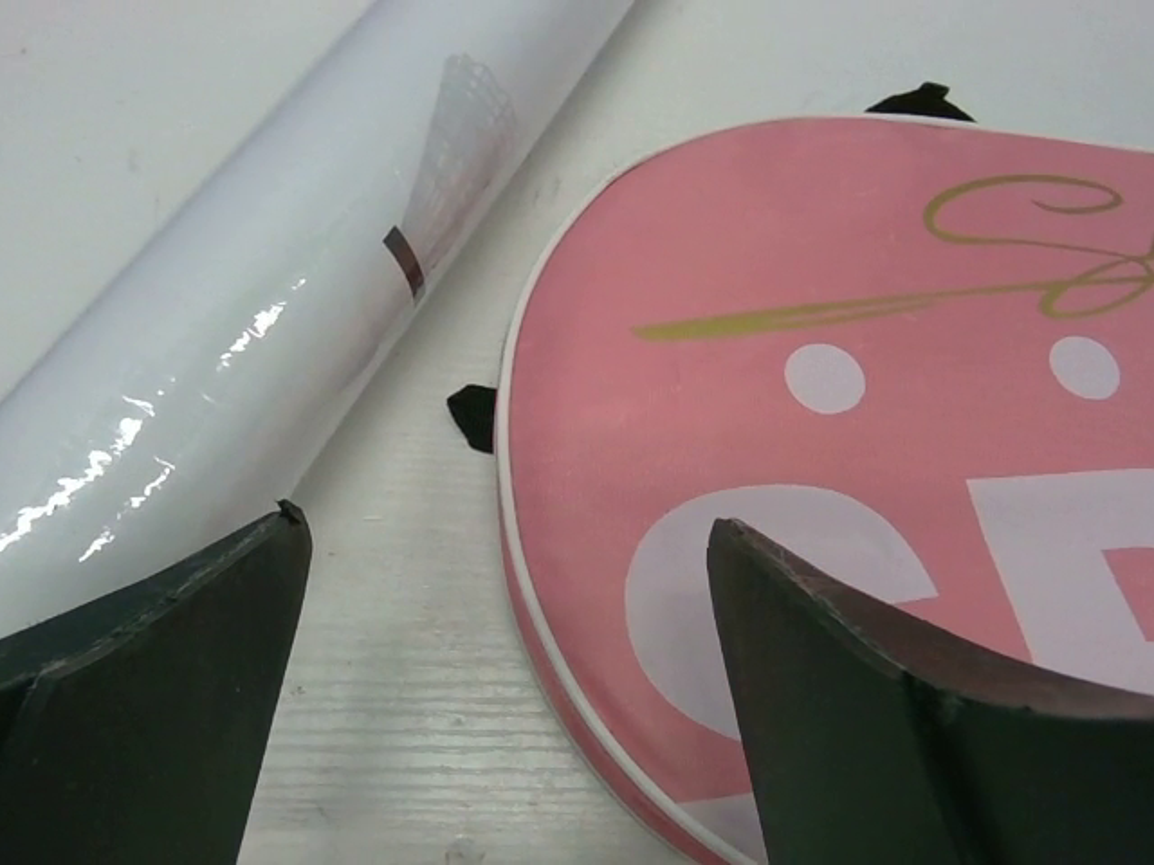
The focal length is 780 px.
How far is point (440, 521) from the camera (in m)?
0.221
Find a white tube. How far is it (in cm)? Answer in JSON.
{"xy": [164, 424], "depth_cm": 16.7}
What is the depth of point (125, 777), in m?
0.086
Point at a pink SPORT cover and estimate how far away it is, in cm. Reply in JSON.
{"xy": [913, 341], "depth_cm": 20.9}
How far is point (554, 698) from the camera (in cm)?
18.9
